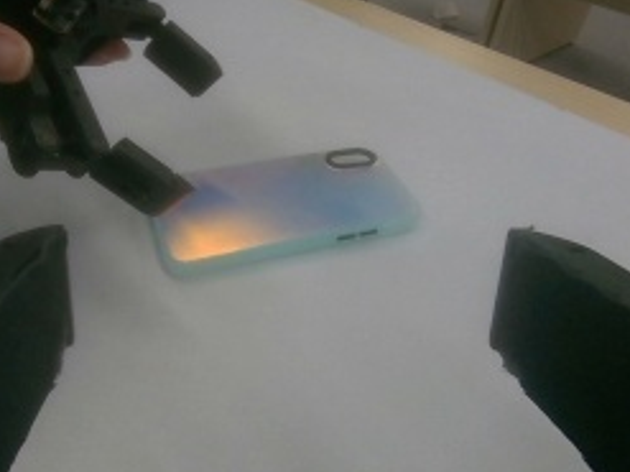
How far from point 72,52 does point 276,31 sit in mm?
322

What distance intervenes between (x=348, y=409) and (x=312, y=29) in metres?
0.387

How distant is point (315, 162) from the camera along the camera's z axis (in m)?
0.361

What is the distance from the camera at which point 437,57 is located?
54.0 centimetres

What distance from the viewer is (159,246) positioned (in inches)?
11.60

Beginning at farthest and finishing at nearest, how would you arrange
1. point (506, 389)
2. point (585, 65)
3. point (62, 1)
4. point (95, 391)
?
point (585, 65) → point (506, 389) → point (95, 391) → point (62, 1)

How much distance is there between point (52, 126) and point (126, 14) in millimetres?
92

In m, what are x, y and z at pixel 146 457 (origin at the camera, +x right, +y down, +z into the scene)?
(-0.066, 0.087, 0.211)

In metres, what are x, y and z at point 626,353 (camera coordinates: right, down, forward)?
(0.040, 0.015, 0.079)

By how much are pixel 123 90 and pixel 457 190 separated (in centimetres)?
25.4

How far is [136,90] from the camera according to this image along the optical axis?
412 millimetres

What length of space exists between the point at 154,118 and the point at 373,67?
0.628 ft

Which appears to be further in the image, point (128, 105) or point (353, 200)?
point (128, 105)

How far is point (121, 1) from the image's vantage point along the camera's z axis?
0.833 feet

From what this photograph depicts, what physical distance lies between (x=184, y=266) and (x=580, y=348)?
22.6 cm

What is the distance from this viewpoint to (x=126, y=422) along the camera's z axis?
22.0 cm

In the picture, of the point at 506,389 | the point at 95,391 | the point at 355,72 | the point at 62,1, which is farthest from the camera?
the point at 355,72

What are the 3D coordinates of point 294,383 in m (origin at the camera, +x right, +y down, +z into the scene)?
(-0.010, 0.064, 0.243)

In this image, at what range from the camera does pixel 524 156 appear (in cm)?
38.9

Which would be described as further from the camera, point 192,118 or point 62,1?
point 192,118

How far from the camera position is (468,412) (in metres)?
0.244

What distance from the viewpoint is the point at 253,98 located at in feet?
1.373

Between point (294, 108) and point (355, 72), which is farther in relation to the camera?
point (355, 72)
